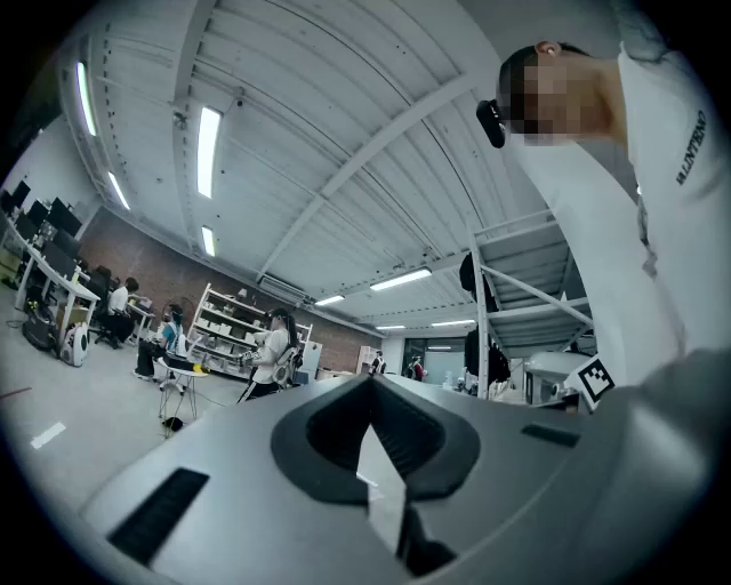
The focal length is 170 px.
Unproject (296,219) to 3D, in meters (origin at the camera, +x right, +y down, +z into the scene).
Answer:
(-1.051, -1.044, 2.354)

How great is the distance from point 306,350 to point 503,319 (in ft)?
15.60

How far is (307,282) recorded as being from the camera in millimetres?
4252

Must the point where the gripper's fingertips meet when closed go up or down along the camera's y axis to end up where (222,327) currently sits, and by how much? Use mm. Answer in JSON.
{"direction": "down", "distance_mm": 796}

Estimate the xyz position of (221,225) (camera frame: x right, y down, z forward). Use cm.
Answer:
(-277.4, -122.6, 258.4)

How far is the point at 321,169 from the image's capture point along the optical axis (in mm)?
1604

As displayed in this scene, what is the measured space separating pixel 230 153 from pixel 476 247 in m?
2.65

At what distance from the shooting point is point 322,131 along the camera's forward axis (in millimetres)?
1230

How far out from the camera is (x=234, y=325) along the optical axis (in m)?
3.54

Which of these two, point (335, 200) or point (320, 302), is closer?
point (335, 200)

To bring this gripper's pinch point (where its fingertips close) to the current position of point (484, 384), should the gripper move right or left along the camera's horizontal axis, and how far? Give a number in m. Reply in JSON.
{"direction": "right", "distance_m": 0.480}

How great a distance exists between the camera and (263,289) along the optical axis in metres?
4.38

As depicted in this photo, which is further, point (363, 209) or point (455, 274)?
point (455, 274)

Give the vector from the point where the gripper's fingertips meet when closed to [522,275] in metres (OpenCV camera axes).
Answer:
(1.114, -0.156, 0.886)

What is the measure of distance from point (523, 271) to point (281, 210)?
9.295 ft

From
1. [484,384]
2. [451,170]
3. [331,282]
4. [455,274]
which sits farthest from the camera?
[331,282]

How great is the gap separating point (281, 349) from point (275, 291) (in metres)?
3.50

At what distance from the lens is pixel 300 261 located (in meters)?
3.40

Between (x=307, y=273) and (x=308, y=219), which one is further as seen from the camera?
(x=307, y=273)

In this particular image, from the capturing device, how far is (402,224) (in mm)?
2191

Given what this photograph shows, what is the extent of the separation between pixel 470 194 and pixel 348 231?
1.66 metres

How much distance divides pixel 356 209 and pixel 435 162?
1.07 m

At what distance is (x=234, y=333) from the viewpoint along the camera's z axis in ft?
11.44

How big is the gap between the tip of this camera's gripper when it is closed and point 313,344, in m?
5.09

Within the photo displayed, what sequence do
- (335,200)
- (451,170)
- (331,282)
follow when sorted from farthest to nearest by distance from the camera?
(331,282) → (335,200) → (451,170)

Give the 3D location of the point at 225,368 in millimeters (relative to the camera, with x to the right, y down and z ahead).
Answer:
(-3205, 1780, 3058)

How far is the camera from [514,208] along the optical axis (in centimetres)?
154.9
